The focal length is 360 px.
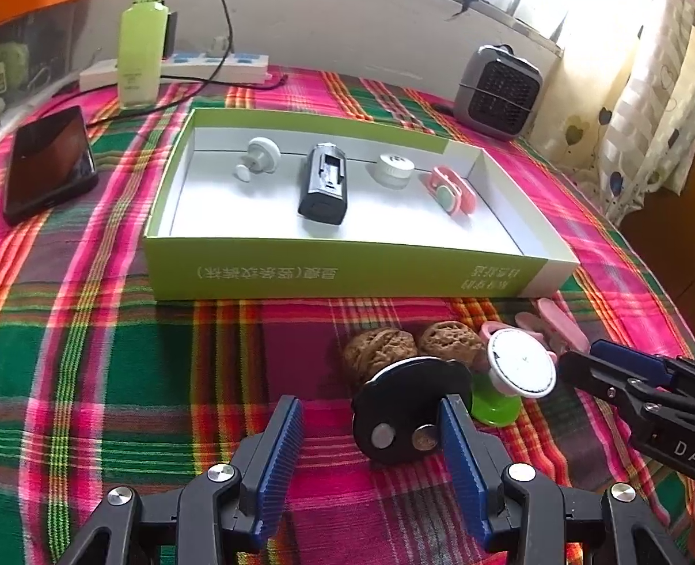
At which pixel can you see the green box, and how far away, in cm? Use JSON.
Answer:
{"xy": [346, 271], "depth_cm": 15.6}

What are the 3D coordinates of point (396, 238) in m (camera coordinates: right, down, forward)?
(0.030, -0.028, 0.217)

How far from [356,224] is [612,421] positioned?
0.201 metres

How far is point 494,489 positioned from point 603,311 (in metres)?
0.240

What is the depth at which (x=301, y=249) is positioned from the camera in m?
0.141

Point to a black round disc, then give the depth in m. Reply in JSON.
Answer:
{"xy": [410, 418], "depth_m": 0.112}

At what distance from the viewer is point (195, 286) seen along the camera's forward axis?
14.2 centimetres

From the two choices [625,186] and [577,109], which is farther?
[577,109]

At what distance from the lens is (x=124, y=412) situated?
4.24 inches

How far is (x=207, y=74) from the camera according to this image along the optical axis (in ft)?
1.165

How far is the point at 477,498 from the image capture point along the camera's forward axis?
66 millimetres

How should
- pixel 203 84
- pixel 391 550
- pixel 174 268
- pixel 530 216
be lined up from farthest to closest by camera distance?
pixel 203 84 > pixel 530 216 > pixel 174 268 > pixel 391 550

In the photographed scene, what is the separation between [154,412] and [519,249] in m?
0.257

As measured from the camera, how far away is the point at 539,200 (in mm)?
341

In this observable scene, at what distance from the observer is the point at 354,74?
58.2cm

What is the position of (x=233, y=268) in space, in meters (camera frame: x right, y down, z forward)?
(-0.047, -0.006, 0.140)

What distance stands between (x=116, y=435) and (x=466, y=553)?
0.137m

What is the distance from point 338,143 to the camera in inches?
10.20

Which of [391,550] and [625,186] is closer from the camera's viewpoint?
[391,550]
